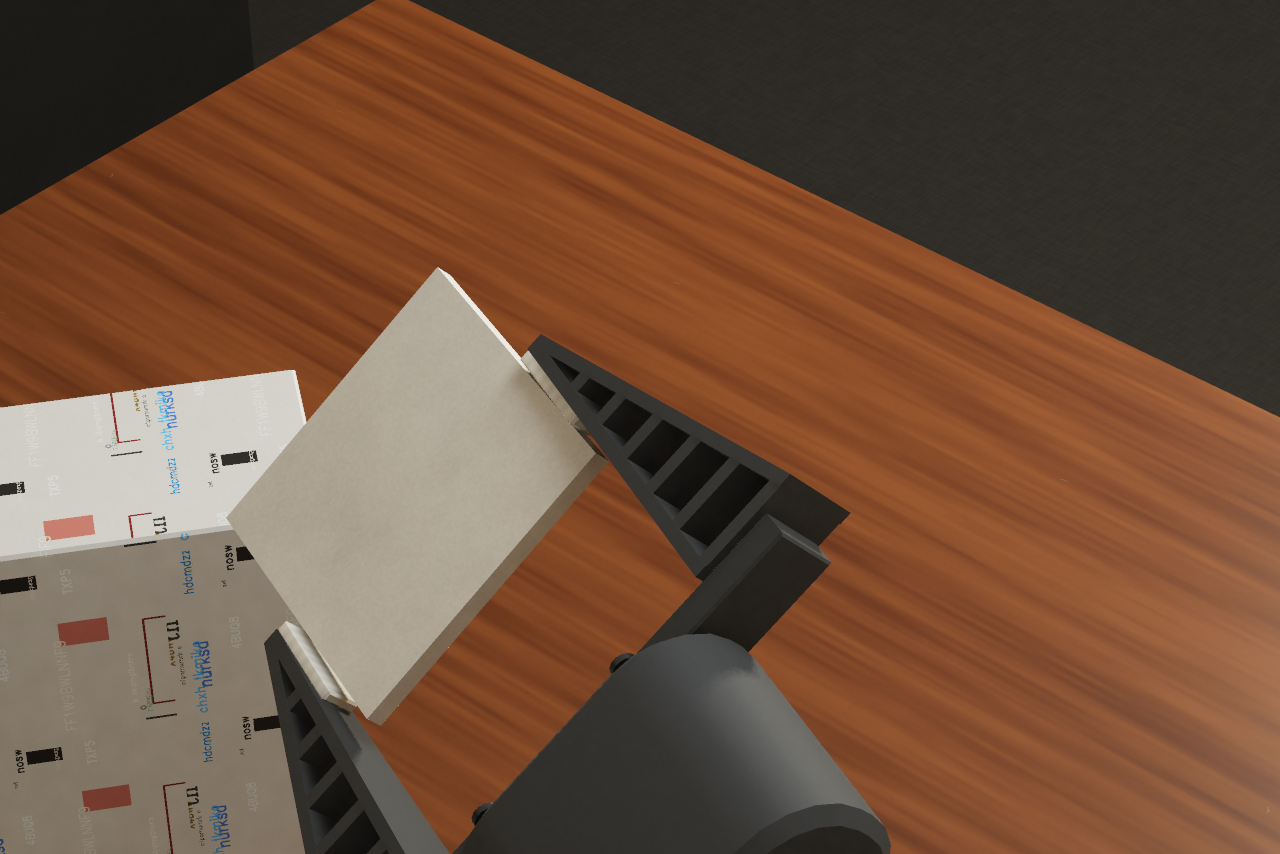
3D distance between the point at <179, 187> and the tile located at <413, 494> (meters)	0.612
the point at <738, 489> ↔ the point at <65, 814> distance (meters)	0.273
the point at <738, 489> camera distance (meters)	0.565
